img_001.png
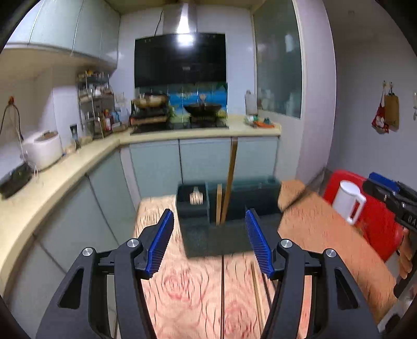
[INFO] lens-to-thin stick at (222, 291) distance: 0.254 m.
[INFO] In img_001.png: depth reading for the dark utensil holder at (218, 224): 0.284 m.
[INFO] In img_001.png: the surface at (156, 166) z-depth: 1.126 m.
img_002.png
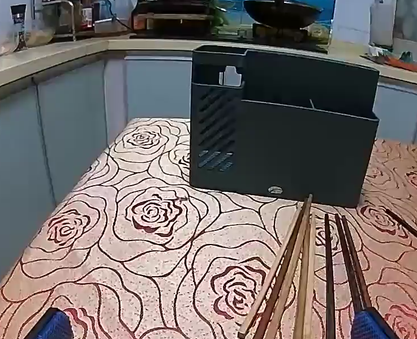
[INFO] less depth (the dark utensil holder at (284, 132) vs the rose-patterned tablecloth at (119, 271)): The rose-patterned tablecloth.
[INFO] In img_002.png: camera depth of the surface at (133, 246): 0.315 m.
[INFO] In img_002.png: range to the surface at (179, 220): 0.356 m.
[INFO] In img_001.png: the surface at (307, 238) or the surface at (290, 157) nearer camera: The surface at (307, 238).
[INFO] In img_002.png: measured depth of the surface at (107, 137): 1.355 m.
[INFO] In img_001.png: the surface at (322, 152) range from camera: 0.923 m.
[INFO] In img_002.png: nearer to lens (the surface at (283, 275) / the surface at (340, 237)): The surface at (283, 275).
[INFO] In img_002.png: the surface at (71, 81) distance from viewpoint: 1.012 m.
